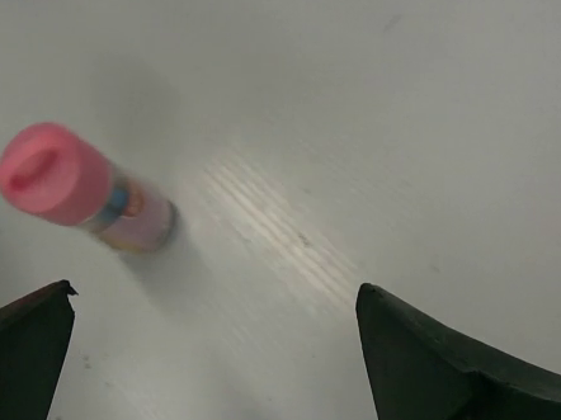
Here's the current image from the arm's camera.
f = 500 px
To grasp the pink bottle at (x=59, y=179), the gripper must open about 36 millimeters.
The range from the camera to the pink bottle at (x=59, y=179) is 210 millimeters.
